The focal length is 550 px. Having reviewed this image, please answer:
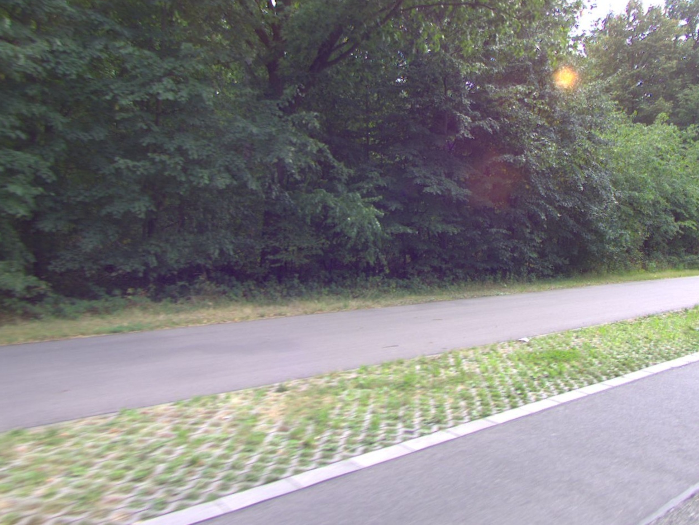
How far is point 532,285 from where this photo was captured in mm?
15605

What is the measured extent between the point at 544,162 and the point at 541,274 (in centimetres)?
525

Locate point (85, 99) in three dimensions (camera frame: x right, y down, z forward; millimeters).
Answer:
(-5376, -3183, 11113)

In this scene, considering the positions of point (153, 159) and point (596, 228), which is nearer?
point (153, 159)

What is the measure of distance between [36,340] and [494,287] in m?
11.4

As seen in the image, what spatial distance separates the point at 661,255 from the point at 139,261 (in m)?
22.9

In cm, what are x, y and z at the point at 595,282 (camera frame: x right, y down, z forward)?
(747, 56, 1689)

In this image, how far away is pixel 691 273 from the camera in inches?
836

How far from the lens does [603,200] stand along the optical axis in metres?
20.0

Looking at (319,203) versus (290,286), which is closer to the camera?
(290,286)

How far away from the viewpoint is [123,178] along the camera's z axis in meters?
10.9

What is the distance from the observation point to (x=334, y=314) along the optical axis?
10.1 metres

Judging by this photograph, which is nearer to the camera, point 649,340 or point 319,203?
point 649,340

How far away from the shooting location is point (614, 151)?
19.3 m

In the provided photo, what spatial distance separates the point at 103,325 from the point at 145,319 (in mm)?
713

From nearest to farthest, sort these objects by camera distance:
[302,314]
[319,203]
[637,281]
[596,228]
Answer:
[302,314] < [319,203] < [637,281] < [596,228]

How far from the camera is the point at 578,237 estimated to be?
19.2m

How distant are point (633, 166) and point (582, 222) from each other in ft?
11.3

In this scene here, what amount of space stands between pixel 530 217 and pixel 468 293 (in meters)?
5.08

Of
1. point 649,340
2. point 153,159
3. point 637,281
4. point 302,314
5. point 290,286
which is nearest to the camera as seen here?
point 649,340

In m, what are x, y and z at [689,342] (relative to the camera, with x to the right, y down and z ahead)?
(4.97, 1.12, 8.18)

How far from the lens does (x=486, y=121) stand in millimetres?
14917

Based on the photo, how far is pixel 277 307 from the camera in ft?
34.2
